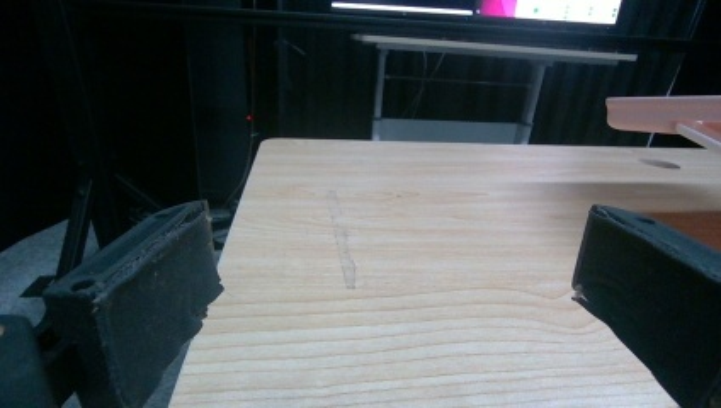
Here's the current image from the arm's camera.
Check whether the distance from the camera to the spot at pixel (400,67) exceeds 9.6 ft. Return a boolean. Answer: false
Check whether the distance from the camera to the spot at pixel (356,102) exceeds 8.4 ft. Return a boolean. Answer: false
Check whether the distance from the camera to the spot at pixel (73,301) exceeds 0.4 ft. Return a boolean. Answer: false
